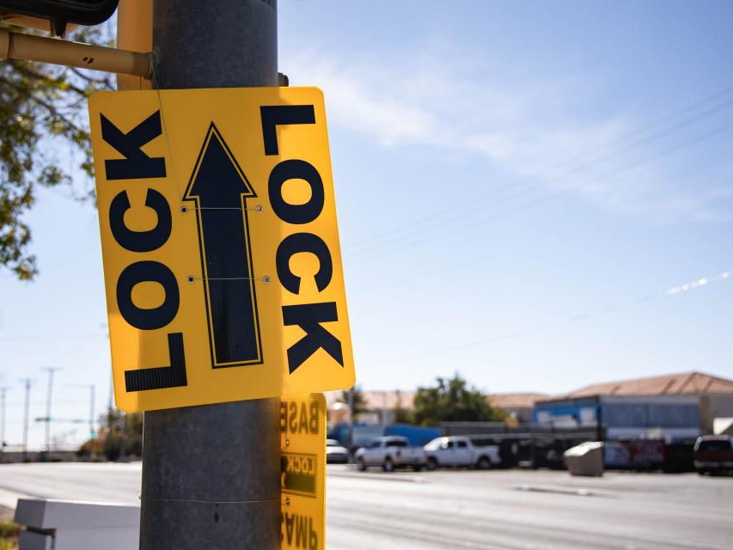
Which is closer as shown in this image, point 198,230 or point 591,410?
point 198,230

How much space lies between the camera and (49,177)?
37.3 feet

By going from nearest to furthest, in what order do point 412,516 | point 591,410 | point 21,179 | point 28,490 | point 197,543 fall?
point 197,543 < point 21,179 < point 412,516 < point 28,490 < point 591,410

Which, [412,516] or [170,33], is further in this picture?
[412,516]

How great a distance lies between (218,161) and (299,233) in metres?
0.29

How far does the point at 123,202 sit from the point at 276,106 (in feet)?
1.59

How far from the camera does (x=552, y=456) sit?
43.0 meters

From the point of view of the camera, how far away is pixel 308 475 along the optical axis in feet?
6.77

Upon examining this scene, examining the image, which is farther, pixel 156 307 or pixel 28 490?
pixel 28 490

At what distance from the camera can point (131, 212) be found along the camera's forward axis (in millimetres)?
2152

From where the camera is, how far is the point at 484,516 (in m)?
16.9

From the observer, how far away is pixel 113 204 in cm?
215

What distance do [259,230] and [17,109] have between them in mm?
10120

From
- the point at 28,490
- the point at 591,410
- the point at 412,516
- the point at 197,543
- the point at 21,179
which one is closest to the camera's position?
the point at 197,543

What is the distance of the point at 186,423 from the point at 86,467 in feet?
153

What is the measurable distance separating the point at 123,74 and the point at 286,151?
548 millimetres

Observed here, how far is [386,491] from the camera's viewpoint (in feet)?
78.6

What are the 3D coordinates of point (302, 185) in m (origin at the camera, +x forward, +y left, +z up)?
(2.26, 0.17, 0.24)

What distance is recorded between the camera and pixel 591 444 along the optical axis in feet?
115

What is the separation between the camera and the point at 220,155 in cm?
224

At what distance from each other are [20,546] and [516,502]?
637 inches

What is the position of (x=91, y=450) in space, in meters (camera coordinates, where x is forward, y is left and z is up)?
(78.62, 25.38, -16.21)

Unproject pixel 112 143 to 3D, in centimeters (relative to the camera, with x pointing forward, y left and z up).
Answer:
(220, 66, 34)
